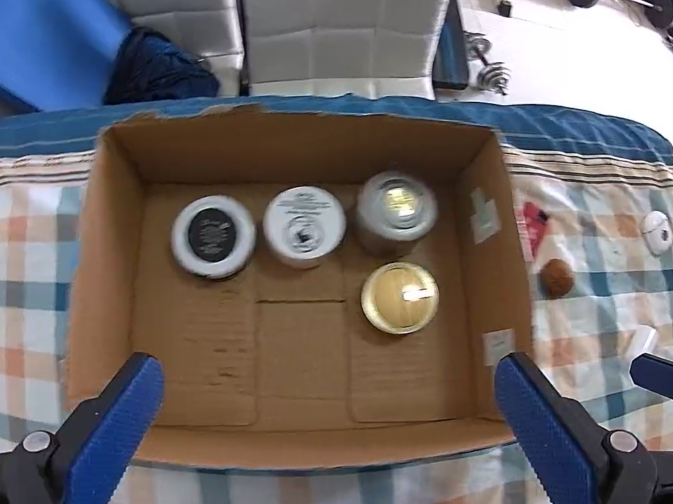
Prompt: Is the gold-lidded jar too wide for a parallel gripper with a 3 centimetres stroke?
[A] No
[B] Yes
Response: B

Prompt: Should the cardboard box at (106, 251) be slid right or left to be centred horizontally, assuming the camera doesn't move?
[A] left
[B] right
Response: B

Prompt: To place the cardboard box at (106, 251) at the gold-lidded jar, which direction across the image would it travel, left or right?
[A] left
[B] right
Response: B

